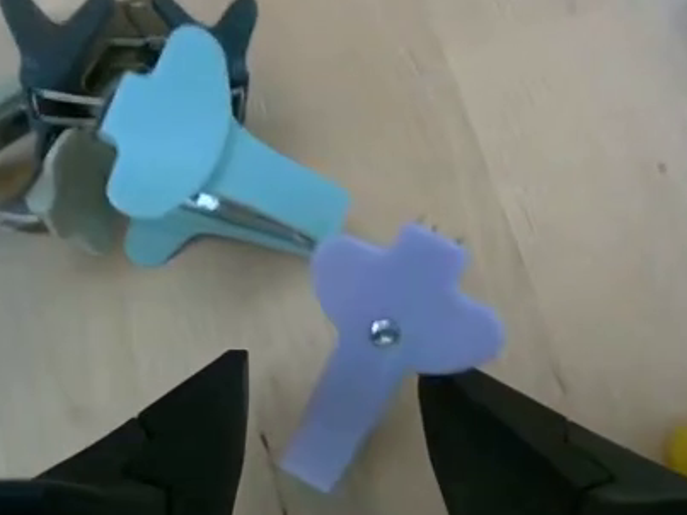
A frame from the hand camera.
Operator: Please report the distance between the lens and the spot at pixel <474, 278>. Tell me briefly.
Robot: That's 5.1 in.
Operator: Could you check which is nearer to the camera, the spot at pixel <684, 16> or the purple remover at <387, 350>? Tell me briefly.
Robot: The purple remover at <387, 350>, I think.
Operator: How far does the spot at pixel <532, 319> lie from the point of view of this shot? Tell me briefly.
Robot: 5.0 in or so.
Operator: Camera-to-spot at pixel <98, 445> range? Tell me briefly.
Robot: That's 2.5 in.
Operator: I'd like the distance from the camera to the spot at pixel <108, 246>. Tell me briefly.
Robot: 5.3 in from the camera.
Operator: The spot at pixel <133, 196>: less than 2 in from camera?
Robot: no
